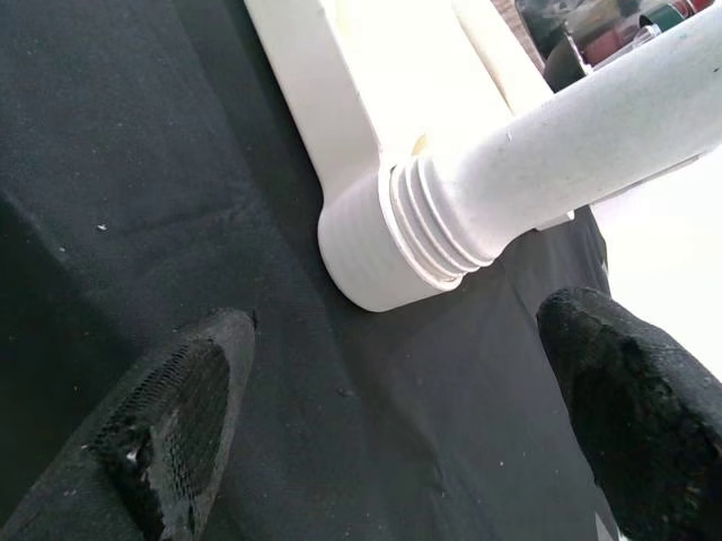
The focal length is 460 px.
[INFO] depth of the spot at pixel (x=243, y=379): 93 mm.
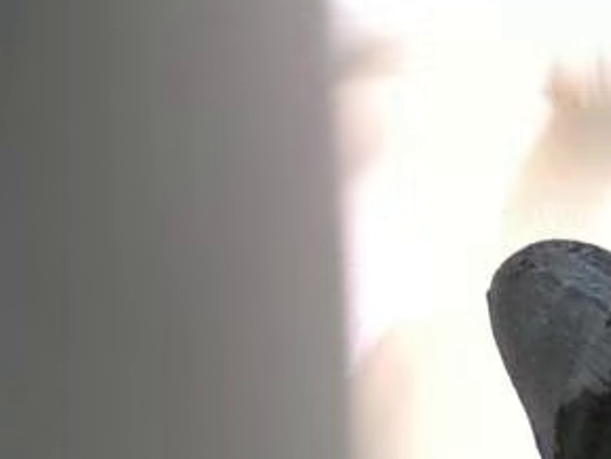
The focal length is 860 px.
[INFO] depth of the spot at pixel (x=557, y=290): 78 mm.
